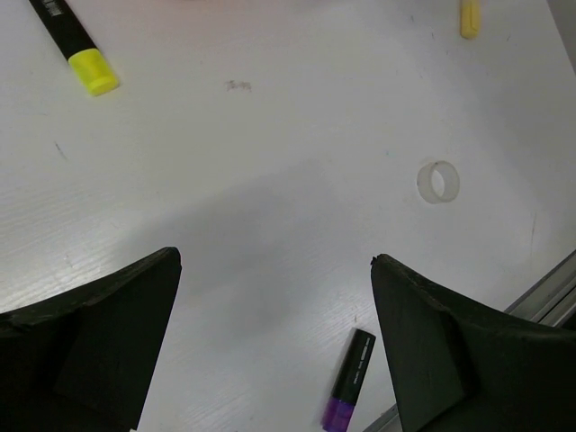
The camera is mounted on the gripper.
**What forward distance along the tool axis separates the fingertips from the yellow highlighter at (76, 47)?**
21.5 centimeters

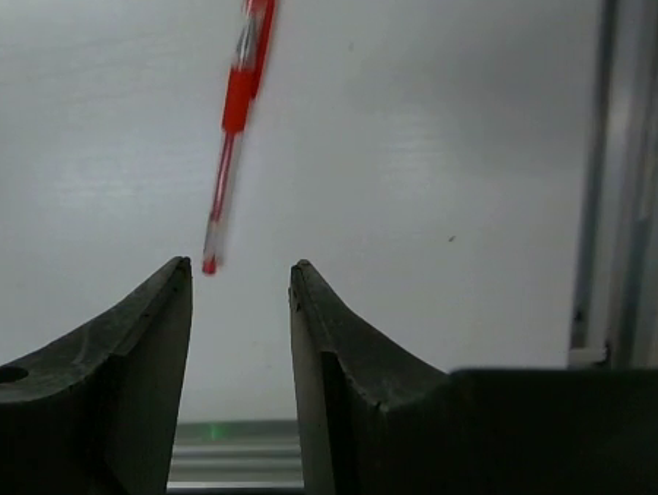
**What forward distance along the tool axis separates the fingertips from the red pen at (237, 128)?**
10.9 centimeters

